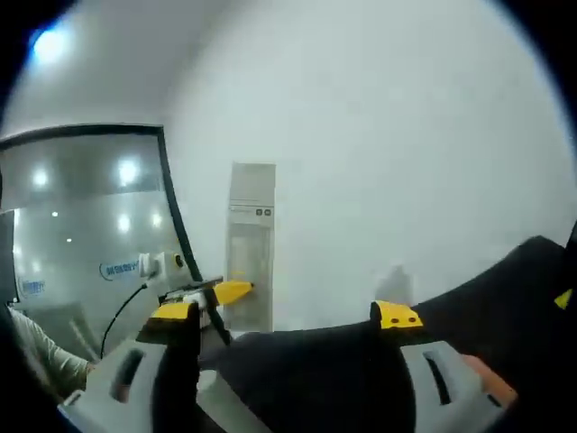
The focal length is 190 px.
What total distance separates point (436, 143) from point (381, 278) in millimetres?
373

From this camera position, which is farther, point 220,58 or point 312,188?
point 220,58

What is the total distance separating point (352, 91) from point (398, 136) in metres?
0.18

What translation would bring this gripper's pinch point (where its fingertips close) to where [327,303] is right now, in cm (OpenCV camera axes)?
(11.7, 22.0, 41.6)

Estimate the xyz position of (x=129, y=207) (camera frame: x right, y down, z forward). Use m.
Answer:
(-0.915, -0.045, 0.828)

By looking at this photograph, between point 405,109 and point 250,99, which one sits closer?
point 405,109

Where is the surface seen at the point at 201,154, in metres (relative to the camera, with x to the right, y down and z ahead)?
(-0.427, -0.305, 0.853)

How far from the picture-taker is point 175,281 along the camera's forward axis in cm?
23.6

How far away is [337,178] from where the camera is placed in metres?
0.49

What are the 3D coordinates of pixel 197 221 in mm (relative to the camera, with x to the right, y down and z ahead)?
(-465, 30, 922)

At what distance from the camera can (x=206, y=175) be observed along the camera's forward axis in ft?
2.75

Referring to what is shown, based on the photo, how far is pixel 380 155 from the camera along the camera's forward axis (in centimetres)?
41.9

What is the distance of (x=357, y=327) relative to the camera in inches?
17.87

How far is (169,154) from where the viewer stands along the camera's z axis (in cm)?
111.7

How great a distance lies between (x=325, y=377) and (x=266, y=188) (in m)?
0.40

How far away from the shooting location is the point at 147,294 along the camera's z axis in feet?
2.38

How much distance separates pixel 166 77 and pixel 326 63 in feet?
3.96

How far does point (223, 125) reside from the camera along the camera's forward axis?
2.436 feet

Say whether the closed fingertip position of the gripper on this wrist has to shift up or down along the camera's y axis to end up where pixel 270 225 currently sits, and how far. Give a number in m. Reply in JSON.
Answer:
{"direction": "up", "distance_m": 0.041}

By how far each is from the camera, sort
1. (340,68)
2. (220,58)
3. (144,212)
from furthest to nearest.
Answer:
(144,212), (220,58), (340,68)

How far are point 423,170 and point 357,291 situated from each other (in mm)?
369

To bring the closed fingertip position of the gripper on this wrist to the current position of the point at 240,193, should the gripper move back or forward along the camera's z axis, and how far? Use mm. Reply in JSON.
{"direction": "forward", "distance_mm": 135}

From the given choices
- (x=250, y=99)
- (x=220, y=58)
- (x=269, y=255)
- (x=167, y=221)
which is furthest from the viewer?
(x=167, y=221)

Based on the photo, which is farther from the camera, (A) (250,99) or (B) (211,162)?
(B) (211,162)

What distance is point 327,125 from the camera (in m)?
0.49

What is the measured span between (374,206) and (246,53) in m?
0.86

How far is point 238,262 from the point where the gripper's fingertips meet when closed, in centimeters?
13.7
